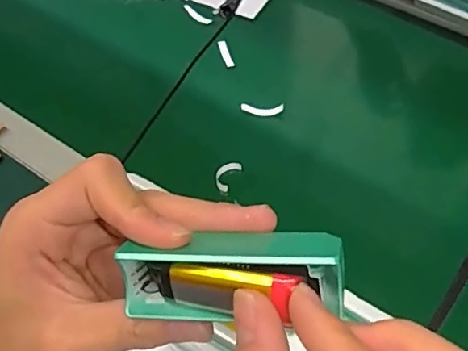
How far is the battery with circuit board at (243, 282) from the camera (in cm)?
18.7
